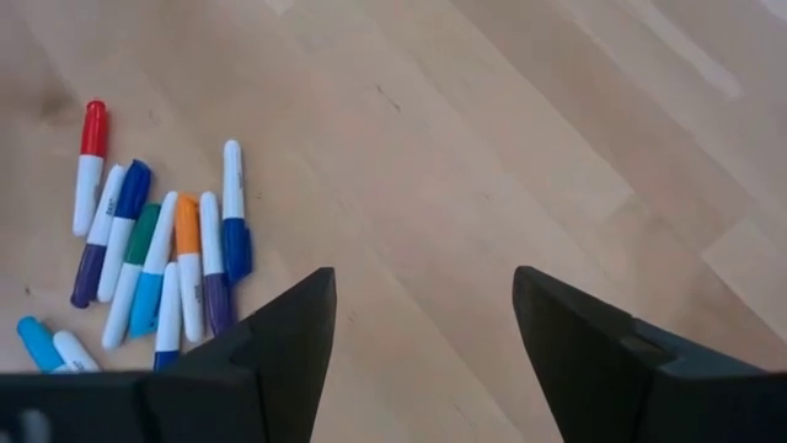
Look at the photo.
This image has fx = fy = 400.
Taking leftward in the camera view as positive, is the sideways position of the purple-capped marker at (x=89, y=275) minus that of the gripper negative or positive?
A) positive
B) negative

A

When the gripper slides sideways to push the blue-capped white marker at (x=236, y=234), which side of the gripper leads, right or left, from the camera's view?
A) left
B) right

A

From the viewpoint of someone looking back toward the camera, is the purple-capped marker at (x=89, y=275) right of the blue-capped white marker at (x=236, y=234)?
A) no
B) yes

B

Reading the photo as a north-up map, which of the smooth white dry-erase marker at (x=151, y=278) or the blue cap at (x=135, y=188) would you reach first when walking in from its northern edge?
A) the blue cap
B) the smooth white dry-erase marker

A

